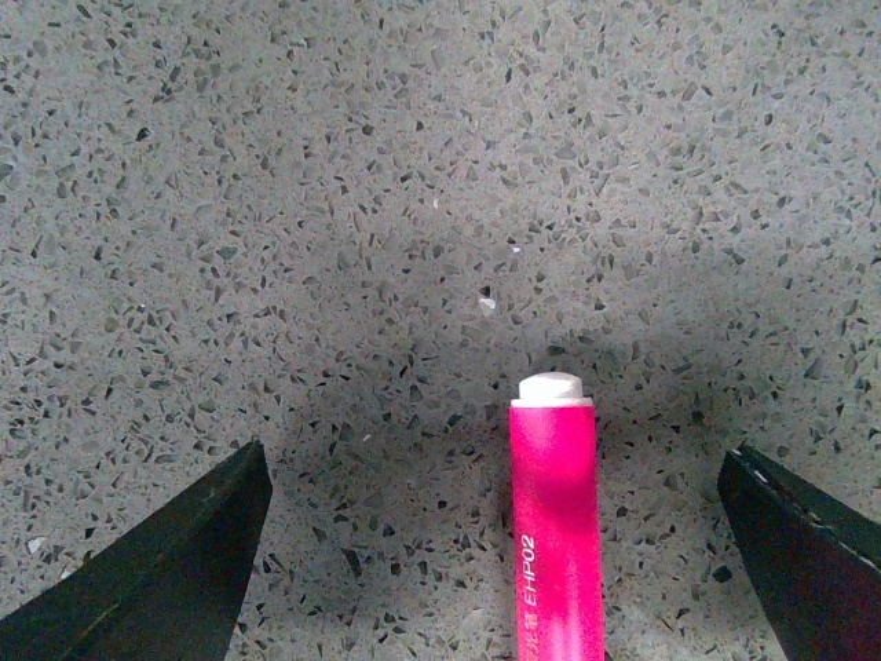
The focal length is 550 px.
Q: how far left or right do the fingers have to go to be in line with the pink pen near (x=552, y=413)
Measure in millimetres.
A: 11 mm right
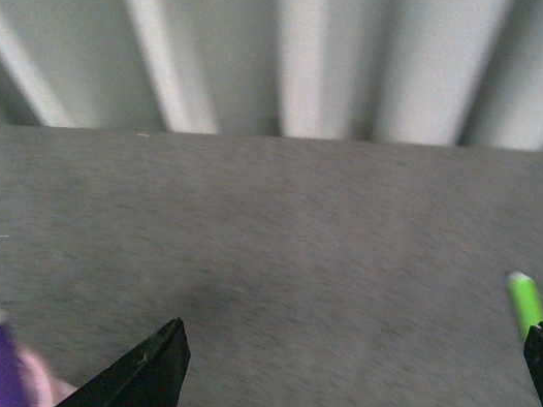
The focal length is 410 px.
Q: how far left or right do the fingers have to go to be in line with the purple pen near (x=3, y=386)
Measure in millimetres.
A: 140 mm left
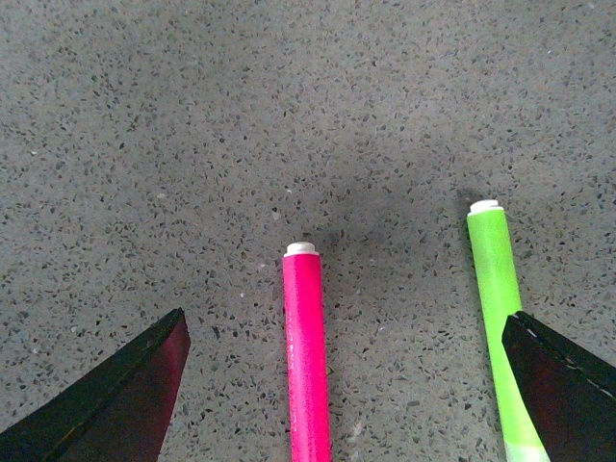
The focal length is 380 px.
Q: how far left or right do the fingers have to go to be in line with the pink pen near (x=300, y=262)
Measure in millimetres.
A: 11 mm left
